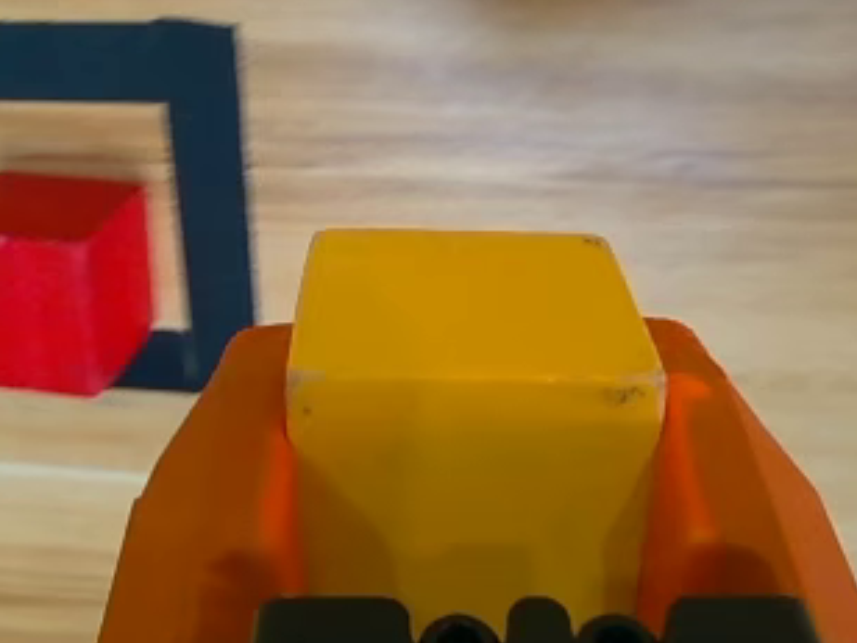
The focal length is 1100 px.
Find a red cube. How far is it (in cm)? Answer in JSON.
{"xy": [29, 276], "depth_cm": 24.4}
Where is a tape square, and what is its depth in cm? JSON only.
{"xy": [207, 135], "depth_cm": 26.6}
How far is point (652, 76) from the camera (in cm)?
24.4
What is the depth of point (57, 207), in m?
0.258
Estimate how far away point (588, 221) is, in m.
0.262
